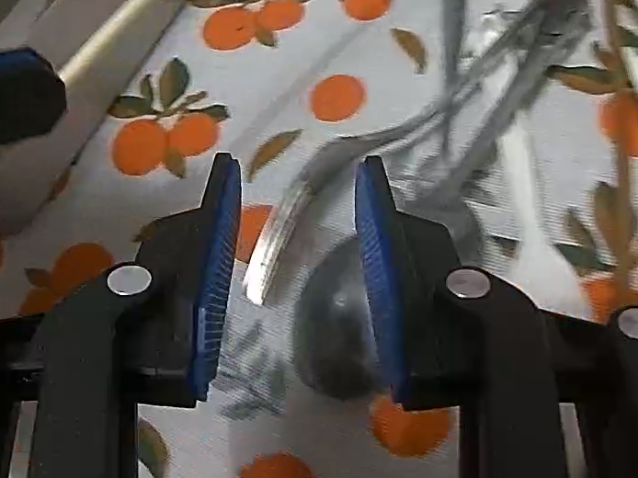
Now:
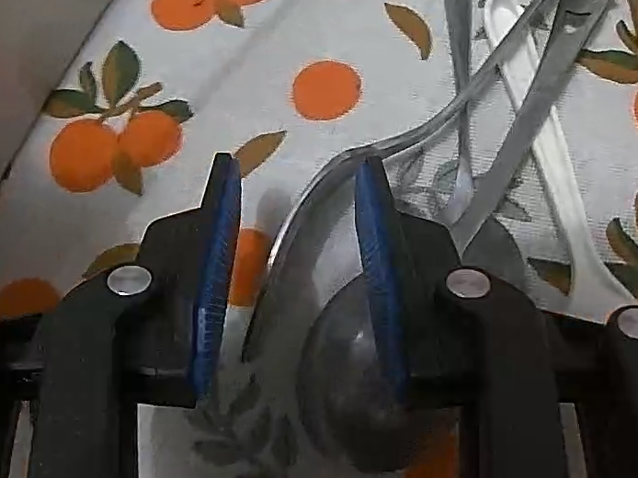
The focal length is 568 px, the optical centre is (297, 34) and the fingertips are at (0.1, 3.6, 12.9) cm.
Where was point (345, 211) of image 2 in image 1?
[340, 196]
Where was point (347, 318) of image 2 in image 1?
[333, 279]
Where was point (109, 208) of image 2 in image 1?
[157, 188]
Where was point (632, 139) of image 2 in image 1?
[595, 141]
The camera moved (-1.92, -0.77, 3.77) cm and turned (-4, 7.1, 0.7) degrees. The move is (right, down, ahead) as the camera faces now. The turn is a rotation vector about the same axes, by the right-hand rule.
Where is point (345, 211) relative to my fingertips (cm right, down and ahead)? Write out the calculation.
Same point in image 1: (340, 196)
Lens distortion: small
Corrected for the turn = (340, 196) rotated by (4, -7.1, -0.7) degrees = (271, 153)
Parallax in x = 271 − 345 = -74 px
Pixels from centre = 271 − 297 = -26 px
Depth = (focal length × move right − pixels from centre × move ahead) ÷ parallax = (568 × (-1.92) − (-26) × 3.77) ÷ (-74) = (-1090.56 − (-98.02)) ÷ (-74) = -992.54 ÷ (-74) = 13.4 cm
Right of the camera = (x − centre x) × depth ÷ focal length = (345 − 297) × 13.4 ÷ 568 = 1.1 cm
Down from the camera = (y − centre y) × depth ÷ focal length = (211 − 34) × 13.4 ÷ 568 = 4.2 cm
From the fingertips = (right, down, depth) − fingertips = (1.1, 4.2, 13.4) − (0.1, 3.6, 12.9) = (1.0, 0.6, 0.5) cm
Would closing now pinch that exact spot? yes
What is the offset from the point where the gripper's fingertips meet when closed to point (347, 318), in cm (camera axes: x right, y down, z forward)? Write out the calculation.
Same point in image 1: (333, 279)
Lens distortion: too large to triangulate
Estimated depth ≈ 11.2 cm
Right of the camera ≈ 1.1 cm
Down from the camera ≈ 6.2 cm
From the fingertips = (right, down, depth) − fingertips = (1.1, 6.2, 11.2) − (0.1, 3.6, 12.9) = (1.0, 2.6, -1.7) cm
Would closing now pinch that exact spot? no
